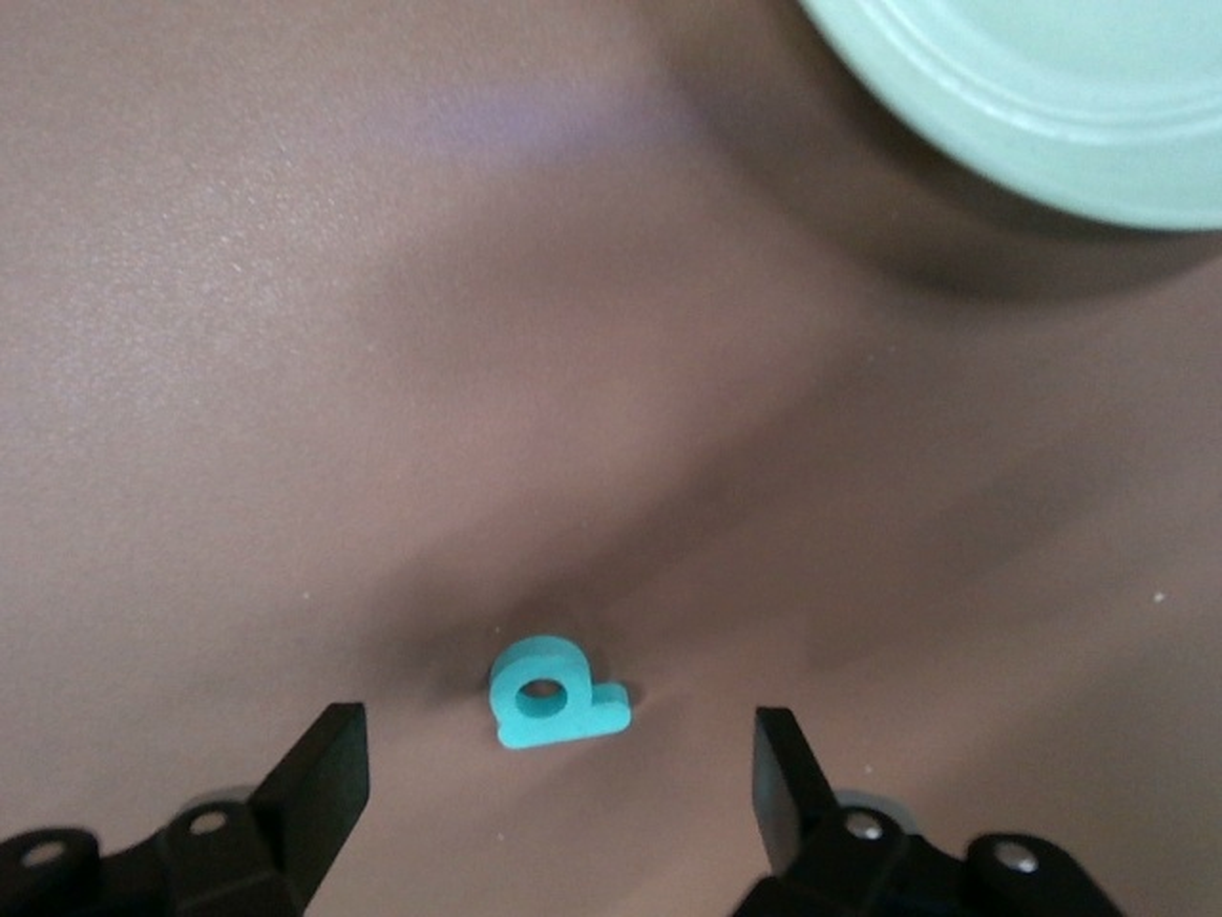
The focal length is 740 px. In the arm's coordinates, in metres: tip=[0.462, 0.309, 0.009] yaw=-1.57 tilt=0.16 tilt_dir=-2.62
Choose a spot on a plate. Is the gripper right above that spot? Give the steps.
Plate: pixel (1083, 104)
Where the gripper would land: (566, 706)
Offset right in the image ≈ 0.104 m
Offset up in the image ≈ 0.129 m
Image right, in the arm's axes = (cos(yaw), sin(yaw)) = (cos(-1.57), sin(-1.57)) = (0.001, -1.000)
Image up, in the arm's axes = (-sin(yaw), cos(yaw)) = (1.000, 0.001)
Move = offset right × image right + offset up × image up = 0.104 × (0.001, -1.000) + 0.129 × (1.000, 0.001) = (0.129, -0.104) m
New position = tip + move = (0.462, 0.309) + (0.129, -0.104) = (0.591, 0.205) m
Length of the move = √(0.129² + (-0.104)²) = 0.166 m
Lined up (within 0.02 m)? 0.166 ≥ 0.02, so no
